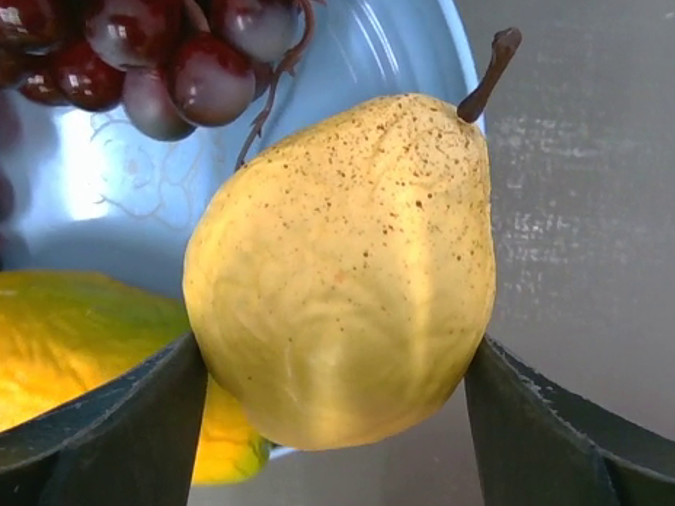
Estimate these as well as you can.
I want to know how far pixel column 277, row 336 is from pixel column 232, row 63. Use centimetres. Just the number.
6.3
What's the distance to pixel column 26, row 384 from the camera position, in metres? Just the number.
0.139
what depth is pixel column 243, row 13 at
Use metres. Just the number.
0.130
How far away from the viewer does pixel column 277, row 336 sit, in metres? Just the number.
0.112
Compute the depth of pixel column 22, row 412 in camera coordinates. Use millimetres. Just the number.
139
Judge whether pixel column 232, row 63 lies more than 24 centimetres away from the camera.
no
